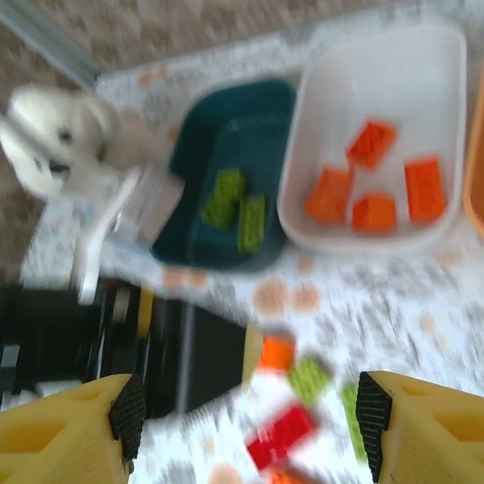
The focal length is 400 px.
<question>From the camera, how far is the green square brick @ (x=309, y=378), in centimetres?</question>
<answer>36.5 centimetres.</answer>
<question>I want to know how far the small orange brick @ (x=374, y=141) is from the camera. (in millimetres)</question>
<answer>419 millimetres.</answer>
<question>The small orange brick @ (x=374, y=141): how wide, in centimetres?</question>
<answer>3.5 centimetres.</answer>
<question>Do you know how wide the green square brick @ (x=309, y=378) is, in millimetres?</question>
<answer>35 millimetres.</answer>
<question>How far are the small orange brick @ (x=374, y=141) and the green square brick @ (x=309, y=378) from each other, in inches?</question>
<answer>9.9 inches.</answer>
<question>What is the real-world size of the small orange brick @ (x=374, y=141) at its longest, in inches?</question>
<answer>2.1 inches.</answer>
